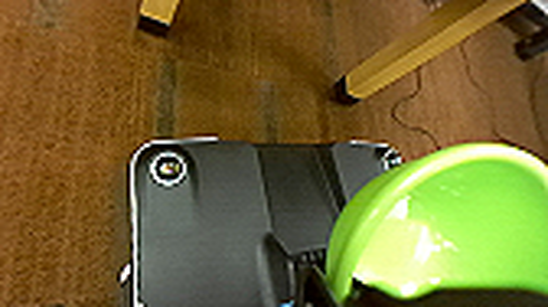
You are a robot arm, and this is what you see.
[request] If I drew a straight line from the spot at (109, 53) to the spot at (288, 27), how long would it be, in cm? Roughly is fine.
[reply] 63
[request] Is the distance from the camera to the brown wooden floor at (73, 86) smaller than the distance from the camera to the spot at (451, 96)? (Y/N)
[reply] Y.
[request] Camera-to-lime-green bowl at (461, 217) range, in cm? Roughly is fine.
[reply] 15
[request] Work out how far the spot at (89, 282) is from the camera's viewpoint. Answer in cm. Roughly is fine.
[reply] 63
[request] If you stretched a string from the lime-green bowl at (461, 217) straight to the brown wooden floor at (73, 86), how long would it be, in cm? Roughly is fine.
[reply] 82
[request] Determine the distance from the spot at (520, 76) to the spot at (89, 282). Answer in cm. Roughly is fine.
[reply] 275
